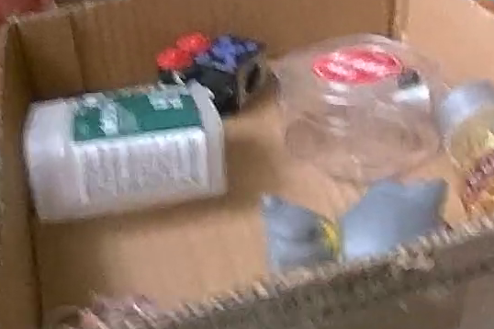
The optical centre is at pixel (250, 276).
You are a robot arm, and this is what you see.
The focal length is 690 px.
Tell me the coordinates of the white bottle in the camera's frame of reference, where the axes are x forward, y left, z up, in millimetres.
[277, 41, 48]
